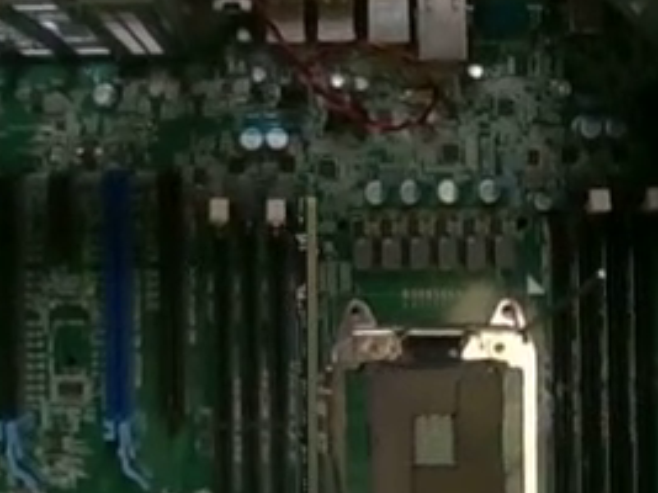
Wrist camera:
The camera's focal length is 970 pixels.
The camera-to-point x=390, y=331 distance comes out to 366 mm.
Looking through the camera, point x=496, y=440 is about 372 mm away.
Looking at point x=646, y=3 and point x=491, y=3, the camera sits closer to point x=646, y=3.
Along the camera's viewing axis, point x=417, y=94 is 363 mm out.
